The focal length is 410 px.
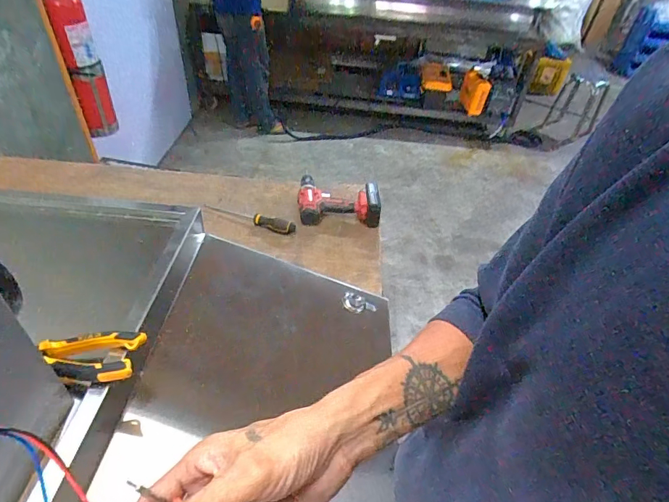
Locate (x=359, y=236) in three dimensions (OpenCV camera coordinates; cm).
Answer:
(6.1, -3.7, 99.6)

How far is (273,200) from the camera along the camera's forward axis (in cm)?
107.3

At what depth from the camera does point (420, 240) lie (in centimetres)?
212.7

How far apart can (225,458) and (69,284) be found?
0.520 m

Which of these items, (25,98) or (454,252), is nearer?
(25,98)

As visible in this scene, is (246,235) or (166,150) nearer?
(246,235)

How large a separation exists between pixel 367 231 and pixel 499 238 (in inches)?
56.32

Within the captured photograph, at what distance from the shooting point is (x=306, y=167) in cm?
269.3

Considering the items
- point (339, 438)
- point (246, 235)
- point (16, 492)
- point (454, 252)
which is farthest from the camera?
point (454, 252)

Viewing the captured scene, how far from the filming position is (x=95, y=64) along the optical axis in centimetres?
161.1

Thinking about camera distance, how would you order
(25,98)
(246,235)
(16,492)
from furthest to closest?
(25,98) → (246,235) → (16,492)

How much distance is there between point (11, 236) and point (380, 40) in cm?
256.2

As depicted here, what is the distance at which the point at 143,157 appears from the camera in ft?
7.919

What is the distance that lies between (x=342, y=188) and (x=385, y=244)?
3.201 feet

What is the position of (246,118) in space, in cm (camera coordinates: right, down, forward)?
(-57.4, -86.1, 265.1)

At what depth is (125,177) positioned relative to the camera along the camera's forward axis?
3.543ft

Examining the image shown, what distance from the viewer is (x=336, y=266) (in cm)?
91.3

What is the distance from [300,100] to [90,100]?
4.575 feet

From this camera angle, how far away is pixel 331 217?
1015mm

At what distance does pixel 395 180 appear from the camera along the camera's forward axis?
2.520m

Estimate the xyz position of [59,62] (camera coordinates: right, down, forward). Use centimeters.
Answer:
(-95.4, -65.7, 141.7)

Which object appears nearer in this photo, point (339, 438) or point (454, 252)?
point (339, 438)

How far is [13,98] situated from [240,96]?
1.199 metres
